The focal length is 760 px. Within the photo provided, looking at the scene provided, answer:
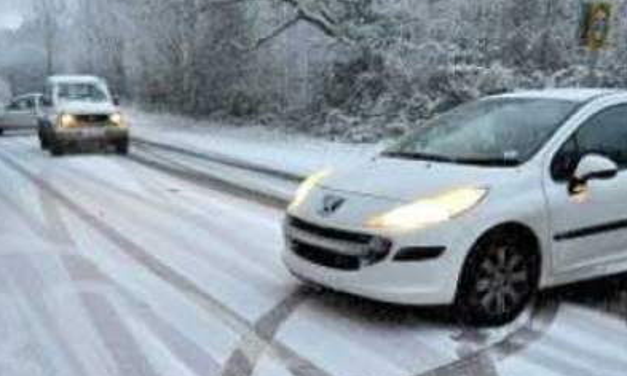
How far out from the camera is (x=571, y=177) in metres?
5.52

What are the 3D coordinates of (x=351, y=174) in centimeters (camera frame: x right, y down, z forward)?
(28, -10, 581)

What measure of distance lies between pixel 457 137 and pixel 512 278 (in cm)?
138

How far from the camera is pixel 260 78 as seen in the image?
27.6 m

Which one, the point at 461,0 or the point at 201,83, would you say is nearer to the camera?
the point at 461,0

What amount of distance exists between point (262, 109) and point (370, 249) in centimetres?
2220

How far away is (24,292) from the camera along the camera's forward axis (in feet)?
19.3

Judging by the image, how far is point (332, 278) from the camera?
17.5 feet

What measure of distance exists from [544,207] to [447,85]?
13.4 metres

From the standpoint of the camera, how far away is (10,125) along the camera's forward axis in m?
25.9

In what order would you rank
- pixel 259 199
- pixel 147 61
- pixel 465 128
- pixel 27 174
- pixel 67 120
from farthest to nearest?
pixel 147 61
pixel 67 120
pixel 27 174
pixel 259 199
pixel 465 128

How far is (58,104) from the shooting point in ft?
59.8

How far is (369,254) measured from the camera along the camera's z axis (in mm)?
5076

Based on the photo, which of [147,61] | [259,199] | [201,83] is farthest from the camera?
[147,61]

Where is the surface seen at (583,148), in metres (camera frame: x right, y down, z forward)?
(1.97, -0.29, 5.75)

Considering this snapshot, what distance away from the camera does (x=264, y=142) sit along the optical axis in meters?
22.0

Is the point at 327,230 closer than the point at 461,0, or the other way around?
the point at 327,230

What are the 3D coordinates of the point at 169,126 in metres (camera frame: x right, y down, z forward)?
(-5.71, -2.44, 29.94)

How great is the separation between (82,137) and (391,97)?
7922 mm

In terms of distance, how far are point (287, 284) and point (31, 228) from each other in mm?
3643

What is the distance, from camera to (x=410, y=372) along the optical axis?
4.46m

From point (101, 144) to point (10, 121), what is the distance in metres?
9.48

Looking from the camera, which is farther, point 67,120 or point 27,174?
point 67,120
